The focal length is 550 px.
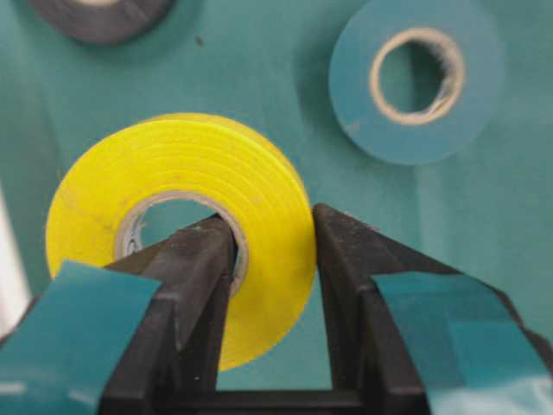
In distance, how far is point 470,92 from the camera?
0.23 metres

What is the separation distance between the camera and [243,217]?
12.3cm

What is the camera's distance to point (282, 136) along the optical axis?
0.25 m

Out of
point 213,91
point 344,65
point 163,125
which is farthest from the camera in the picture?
point 213,91

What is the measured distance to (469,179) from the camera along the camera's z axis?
0.831ft

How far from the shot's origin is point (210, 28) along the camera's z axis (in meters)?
0.24

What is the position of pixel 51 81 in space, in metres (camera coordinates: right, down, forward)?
(-0.099, -0.055, 0.250)

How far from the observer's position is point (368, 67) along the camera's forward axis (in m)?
0.23

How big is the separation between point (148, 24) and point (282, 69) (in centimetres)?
6.1

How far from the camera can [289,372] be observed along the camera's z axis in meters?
0.28

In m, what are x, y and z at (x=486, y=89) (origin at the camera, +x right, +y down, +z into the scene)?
(0.090, -0.047, 0.228)

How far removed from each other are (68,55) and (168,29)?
0.05m

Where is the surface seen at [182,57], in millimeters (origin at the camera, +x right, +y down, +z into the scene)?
(-39, -65, 246)

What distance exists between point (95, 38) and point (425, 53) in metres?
0.14

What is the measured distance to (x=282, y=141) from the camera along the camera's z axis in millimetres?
253

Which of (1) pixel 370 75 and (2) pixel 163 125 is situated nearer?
(2) pixel 163 125

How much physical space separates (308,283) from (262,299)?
0.01m

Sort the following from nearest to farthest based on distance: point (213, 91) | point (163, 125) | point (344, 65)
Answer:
point (163, 125) < point (344, 65) < point (213, 91)

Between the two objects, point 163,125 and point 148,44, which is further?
point 148,44

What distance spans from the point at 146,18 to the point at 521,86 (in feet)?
0.54

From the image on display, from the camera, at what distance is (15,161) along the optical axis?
25.8 cm

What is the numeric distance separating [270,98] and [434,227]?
0.318ft

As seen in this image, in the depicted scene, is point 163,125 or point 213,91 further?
point 213,91
